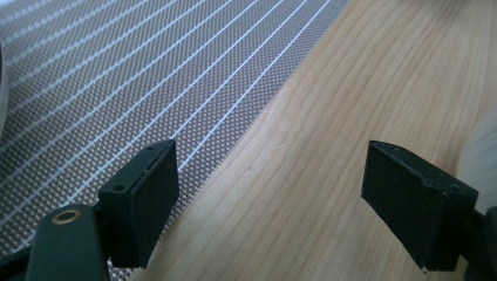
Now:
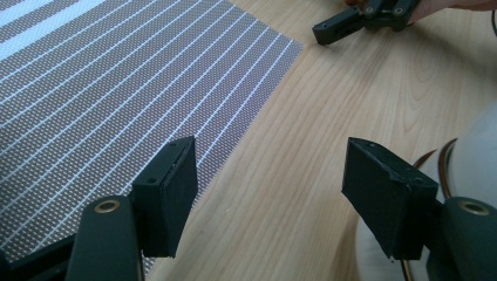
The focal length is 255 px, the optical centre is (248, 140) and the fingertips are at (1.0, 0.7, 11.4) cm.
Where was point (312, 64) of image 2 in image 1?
[375, 1]
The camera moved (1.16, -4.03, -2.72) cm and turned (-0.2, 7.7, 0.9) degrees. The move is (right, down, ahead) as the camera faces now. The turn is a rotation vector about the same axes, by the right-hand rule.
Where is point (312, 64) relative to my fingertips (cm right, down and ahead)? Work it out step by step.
In image 1: (375, 1)
Lens distortion: small
Without the rotation = (375, 1) rotated by (0.2, -7.7, -0.9) degrees = (333, 6)
Shift in y = 6 - 64 = -58 px
Pixels from centre = 6 - 140 = -134 px
Depth = (focal length × move down - pixels from centre × move ahead) / shift = (255 × (-4.03) - (-134) × (-2.72)) / (-58) = (-1027.65 - 364.48) / (-58) = -1392.13 / (-58) = 24.0 cm
Right of the camera = (x - centre x) × depth / focal length = (312 - 248) × 24.0 / 255 = 6.0 cm
Down from the camera = (y - centre y) × depth / focal length = (64 - 140) × 24.0 / 255 = -7.2 cm
Offset = (right, down, depth) - fingertips = (6.0, -7.2, 24.0) - (1.0, 0.7, 11.4) = (5.0, -7.9, 12.6) cm
Would the fingertips close on that exact spot? no
